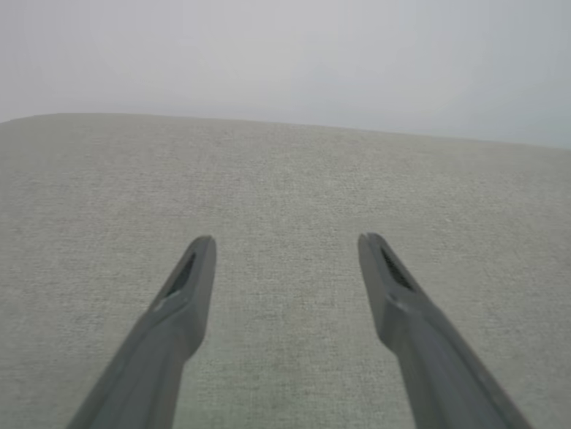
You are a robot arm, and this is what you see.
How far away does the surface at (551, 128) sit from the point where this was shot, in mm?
Approximately 571 mm.

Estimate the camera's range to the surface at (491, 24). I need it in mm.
Close to 451 mm.

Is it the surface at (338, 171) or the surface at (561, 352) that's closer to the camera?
It looks like the surface at (561, 352) is nearer.

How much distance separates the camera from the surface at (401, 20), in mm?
Estimated at 439 mm.

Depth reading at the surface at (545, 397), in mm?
About 179 mm from the camera.

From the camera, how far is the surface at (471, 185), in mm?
Roughly 298 mm.

